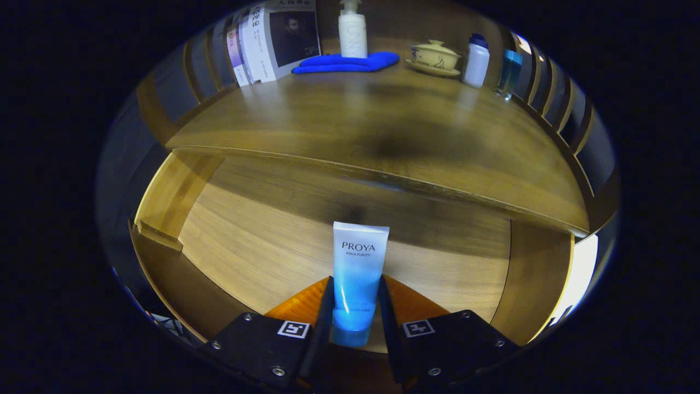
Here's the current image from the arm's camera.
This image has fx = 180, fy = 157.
1. At which pixel can you see the wooden countertop, and how far away, in centimeters? Not visible? Then just say 'NOT_FOUND'.
383,137, 9.5 centimetres
2. what depth is the open drawer at 246,246 at
Give it in centimeters. Not visible? Then just say 'NOT_FOUND'.
18.4
3. Give the pixel coordinates of a blue-and-white squeeze tube. Not visible? Then just say 'NOT_FOUND'.
357,274
